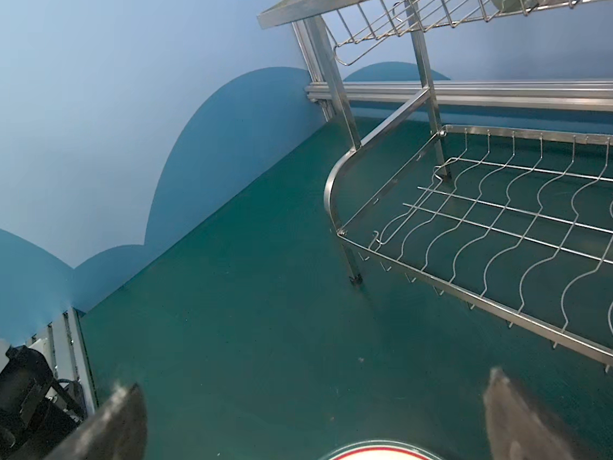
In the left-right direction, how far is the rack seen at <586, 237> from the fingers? About 309 mm right, I think.
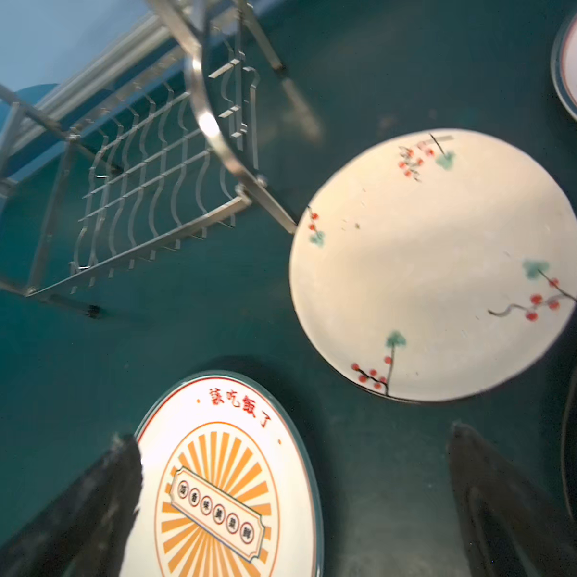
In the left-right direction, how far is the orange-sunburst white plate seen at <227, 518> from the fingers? About 46 mm left, I think.
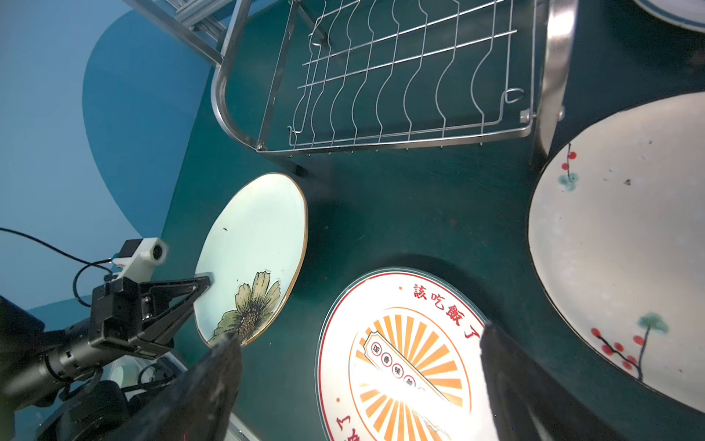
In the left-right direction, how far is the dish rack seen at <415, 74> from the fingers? About 77 mm right, I think.
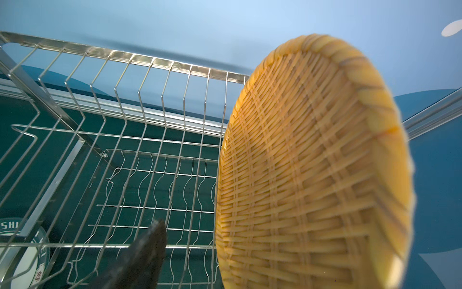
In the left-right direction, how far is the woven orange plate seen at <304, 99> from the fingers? About 46 mm right, I think.
